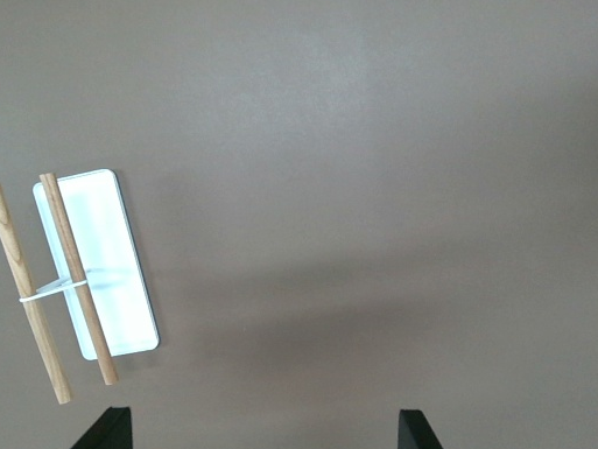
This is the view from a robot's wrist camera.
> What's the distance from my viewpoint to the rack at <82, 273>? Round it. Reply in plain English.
Seen from the camera, the rack at <82, 273> lies at a depth of 48 centimetres.
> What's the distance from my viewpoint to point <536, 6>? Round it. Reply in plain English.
Seen from the camera, point <536, 6> lies at a depth of 53 centimetres.
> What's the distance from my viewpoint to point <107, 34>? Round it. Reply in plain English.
Seen from the camera, point <107, 34> lies at a depth of 54 centimetres.
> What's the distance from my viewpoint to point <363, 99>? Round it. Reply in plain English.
Seen from the camera, point <363, 99> lies at a depth of 55 centimetres.
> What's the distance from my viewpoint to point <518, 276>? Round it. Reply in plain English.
Seen from the camera, point <518, 276> lies at a depth of 57 centimetres.
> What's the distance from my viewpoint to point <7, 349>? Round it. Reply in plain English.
Seen from the camera, point <7, 349> lies at a depth of 61 centimetres.
